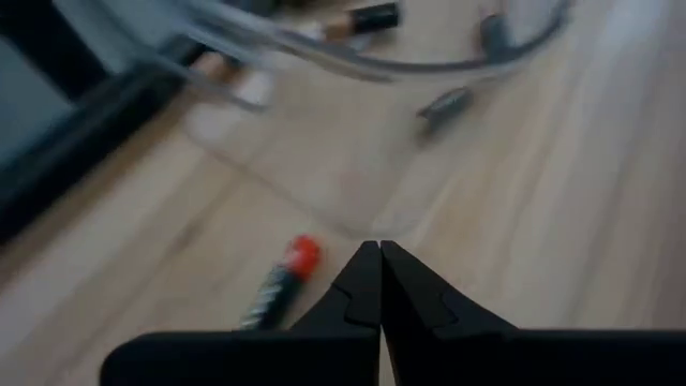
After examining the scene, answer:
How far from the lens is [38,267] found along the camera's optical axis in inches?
5.85

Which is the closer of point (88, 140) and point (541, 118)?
point (88, 140)

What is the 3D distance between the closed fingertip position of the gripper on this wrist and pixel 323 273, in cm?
4.5

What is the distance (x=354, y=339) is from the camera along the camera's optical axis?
0.111 feet

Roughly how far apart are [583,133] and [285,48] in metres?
0.175

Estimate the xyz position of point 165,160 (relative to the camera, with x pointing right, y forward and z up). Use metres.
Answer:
(-0.091, 0.175, 0.018)

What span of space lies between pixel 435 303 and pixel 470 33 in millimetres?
207

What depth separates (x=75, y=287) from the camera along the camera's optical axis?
0.145 metres

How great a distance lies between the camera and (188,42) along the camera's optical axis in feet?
0.637

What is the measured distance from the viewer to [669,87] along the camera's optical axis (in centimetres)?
19.7

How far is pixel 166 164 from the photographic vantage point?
17.4 centimetres

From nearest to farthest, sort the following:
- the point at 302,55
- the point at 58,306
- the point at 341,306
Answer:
1. the point at 341,306
2. the point at 58,306
3. the point at 302,55

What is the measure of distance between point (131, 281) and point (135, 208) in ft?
0.115

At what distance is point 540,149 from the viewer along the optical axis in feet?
0.581

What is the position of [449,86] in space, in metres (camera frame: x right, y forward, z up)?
(0.060, 0.198, 0.063)

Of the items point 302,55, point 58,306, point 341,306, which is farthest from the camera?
point 302,55

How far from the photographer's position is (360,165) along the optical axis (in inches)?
6.81

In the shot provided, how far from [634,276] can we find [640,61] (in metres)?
0.142

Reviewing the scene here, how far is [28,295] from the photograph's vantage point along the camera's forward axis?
143 mm

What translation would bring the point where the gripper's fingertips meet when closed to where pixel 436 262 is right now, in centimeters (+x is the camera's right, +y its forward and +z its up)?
(2.9, 4.0, -0.9)

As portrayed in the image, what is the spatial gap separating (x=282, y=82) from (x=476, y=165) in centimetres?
11.7

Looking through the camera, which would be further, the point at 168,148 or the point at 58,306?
the point at 168,148

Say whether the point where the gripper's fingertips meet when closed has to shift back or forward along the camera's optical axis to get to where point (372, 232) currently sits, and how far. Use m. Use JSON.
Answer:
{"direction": "forward", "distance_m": 0.047}

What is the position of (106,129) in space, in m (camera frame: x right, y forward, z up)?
(-0.118, 0.171, 0.033)

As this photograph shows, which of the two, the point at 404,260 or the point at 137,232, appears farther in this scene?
the point at 137,232

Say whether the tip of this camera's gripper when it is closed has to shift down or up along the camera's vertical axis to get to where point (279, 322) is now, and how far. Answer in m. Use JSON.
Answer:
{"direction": "down", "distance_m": 0.031}

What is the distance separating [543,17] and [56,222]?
0.992 ft
